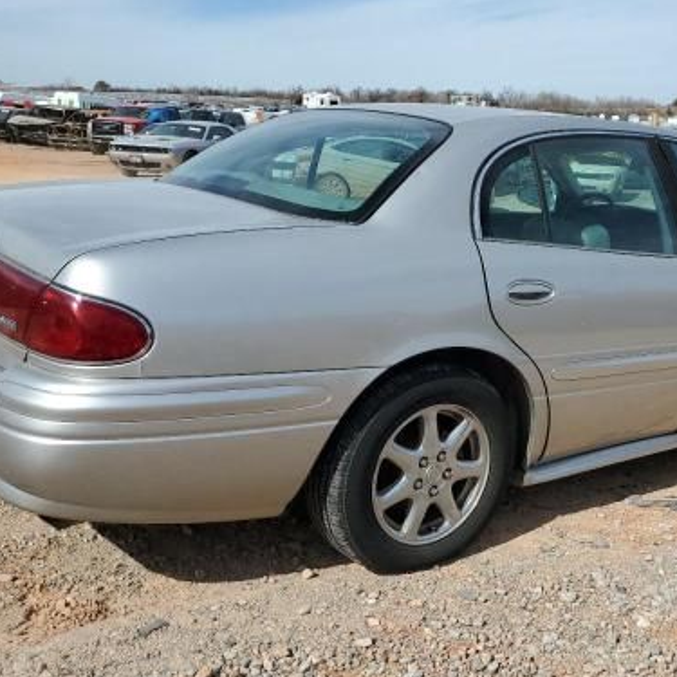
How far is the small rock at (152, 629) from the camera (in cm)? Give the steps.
Edge pixels: (134, 637), (168, 621)
Physical size ≈ 10.9 cm
Size in pixels = √((168 − 134)² + (637 − 621)²) = 38 px
Focal length ≈ 1000 px
Depth = focal length × physical size ÷ size in pixels = 1000 × 10.9 ÷ 38 = 286.8 cm
